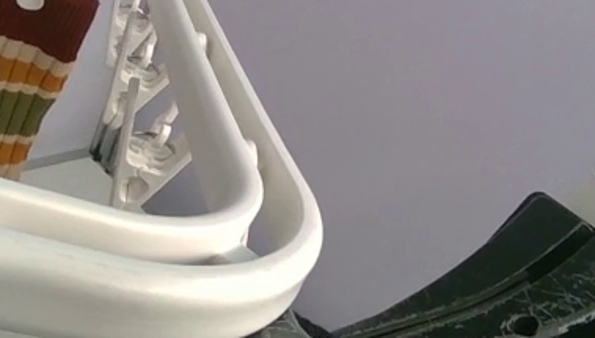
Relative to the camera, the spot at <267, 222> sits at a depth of 14 cm.
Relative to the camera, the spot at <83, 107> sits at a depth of 92 cm.
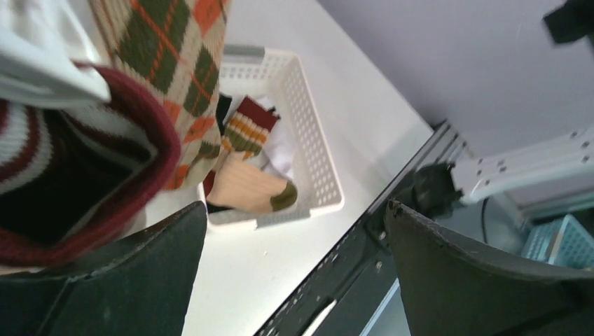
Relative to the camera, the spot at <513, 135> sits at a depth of 69 cm.
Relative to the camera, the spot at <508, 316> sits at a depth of 6 cm.
